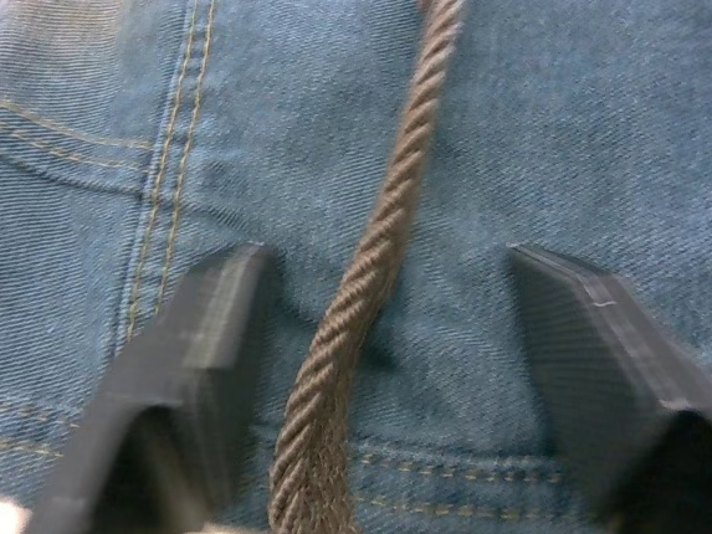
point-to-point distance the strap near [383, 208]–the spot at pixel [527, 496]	58 mm
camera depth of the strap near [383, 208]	95 mm
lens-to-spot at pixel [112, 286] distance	100 mm
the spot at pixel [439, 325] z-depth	96 mm
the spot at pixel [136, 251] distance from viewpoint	102 mm
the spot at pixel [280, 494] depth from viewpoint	76 mm
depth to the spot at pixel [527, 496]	85 mm
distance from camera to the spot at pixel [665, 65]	102 mm
